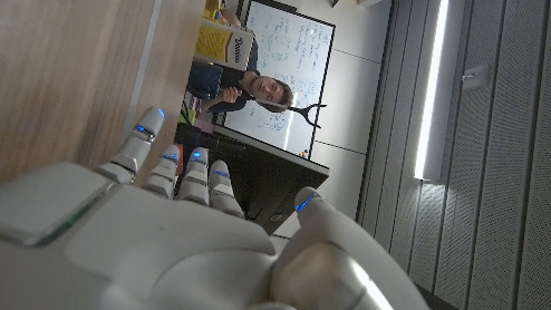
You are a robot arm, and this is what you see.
depth to pixel (406, 34) - 7.8 feet
depth to pixel (29, 90) - 0.3 feet
depth to pixel (519, 240) - 4.4 feet
depth to pixel (480, 69) - 5.4 feet
depth to pixel (336, 167) - 8.3 feet
depth to pixel (408, 93) - 7.3 feet
pixel (440, 22) distance from lens - 6.0 feet
real distance pixel (29, 90) to pixel (408, 93) - 8.1 feet
